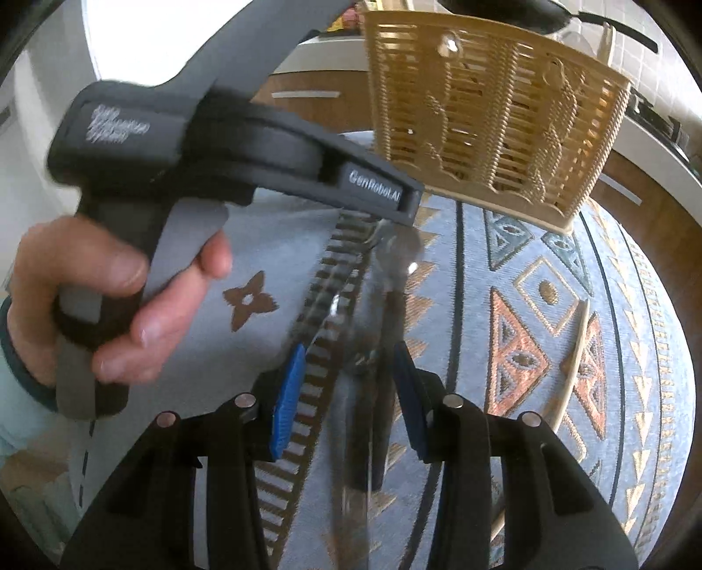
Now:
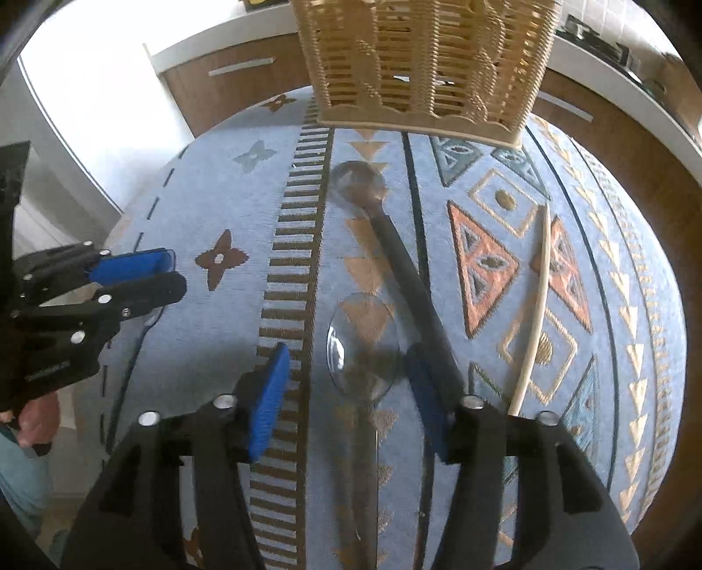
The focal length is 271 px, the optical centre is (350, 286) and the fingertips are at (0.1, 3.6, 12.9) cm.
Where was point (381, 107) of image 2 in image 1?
[440, 171]
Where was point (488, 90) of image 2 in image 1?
[550, 170]
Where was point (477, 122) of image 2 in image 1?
[533, 202]
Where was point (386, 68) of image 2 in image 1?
[452, 131]
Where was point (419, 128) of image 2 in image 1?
[474, 199]
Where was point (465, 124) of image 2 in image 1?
[521, 203]
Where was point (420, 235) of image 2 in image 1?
[458, 321]
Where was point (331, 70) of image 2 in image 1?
[395, 122]
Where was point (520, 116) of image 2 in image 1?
[576, 201]
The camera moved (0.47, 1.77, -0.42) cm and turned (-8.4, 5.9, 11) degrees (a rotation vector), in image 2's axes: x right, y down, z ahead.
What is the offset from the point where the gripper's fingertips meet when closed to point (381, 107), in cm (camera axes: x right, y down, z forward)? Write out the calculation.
Same point in image 1: (440, 171)
Lens distortion: too large to triangulate
Depth by eye ≈ 17.3 cm
Right of the camera ≈ 2.4 cm
Down from the camera ≈ -13.6 cm
From the fingertips = (right, down, depth) - fingertips = (2.4, -13.6, 17.3) - (0.1, 3.6, 12.9) = (2.3, -17.2, 4.4) cm
Between the fingers? no
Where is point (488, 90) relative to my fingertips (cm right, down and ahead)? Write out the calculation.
Same point in image 1: (550, 170)
Lens distortion: too large to triangulate
Depth by eye ≈ 13.1 cm
Right of the camera ≈ 9.5 cm
Down from the camera ≈ -13.5 cm
From the fingertips = (right, down, depth) - fingertips = (9.5, -13.5, 13.1) - (0.1, 3.6, 12.9) = (9.4, -17.1, 0.2) cm
Between the fingers? no
